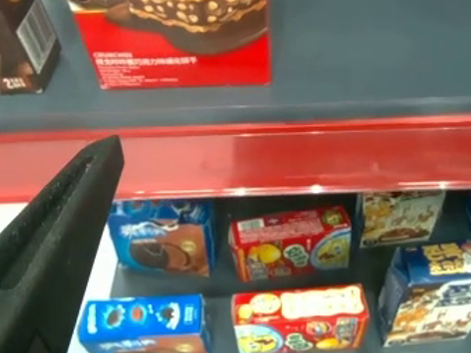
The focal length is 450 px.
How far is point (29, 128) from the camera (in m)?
0.234
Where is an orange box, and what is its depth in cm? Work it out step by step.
Position in the image: (295, 321)
Opposite edges: (234, 326), (369, 315)
Size in the image = sqrt((369 - 234)**2 + (326 - 315)**2) = 135 px
Real size ~ 14.6 cm
Depth = focal length * real size / size in the image = 450 * 14.6 / 135 = 48.7 cm
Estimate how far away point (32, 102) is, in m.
0.237
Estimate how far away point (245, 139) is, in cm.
23.2
